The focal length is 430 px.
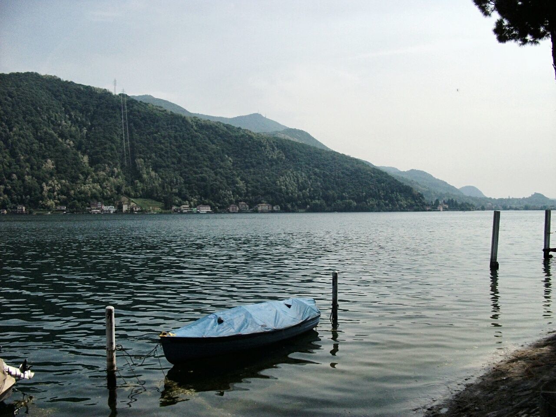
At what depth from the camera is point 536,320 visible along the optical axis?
19.3 m

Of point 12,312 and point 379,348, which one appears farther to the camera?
point 12,312

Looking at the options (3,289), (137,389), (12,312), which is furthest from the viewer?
(3,289)

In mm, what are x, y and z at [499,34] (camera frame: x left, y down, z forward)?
(-9591, -7543, 18719)

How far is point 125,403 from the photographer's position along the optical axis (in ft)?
38.1

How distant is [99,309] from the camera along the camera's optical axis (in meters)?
22.0

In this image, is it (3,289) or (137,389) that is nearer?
(137,389)

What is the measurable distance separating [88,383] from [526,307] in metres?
20.2

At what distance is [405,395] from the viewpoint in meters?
11.8

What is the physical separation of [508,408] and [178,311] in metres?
15.8

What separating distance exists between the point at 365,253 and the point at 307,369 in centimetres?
3553

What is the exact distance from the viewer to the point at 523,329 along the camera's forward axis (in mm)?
17781

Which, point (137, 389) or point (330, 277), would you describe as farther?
point (330, 277)

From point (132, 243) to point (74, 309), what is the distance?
124 feet

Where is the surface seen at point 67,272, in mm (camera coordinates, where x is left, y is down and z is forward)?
(16568, 5034, 34000)

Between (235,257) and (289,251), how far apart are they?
329 inches

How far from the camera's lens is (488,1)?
59.8ft

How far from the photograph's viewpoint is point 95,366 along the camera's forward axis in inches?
556

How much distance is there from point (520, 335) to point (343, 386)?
8.83m

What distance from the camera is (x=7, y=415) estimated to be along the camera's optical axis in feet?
36.0

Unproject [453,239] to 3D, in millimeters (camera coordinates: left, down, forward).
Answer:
(-27261, 4831, 67312)

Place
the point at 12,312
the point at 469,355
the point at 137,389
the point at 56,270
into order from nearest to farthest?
1. the point at 137,389
2. the point at 469,355
3. the point at 12,312
4. the point at 56,270

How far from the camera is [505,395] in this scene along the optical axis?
1040 cm
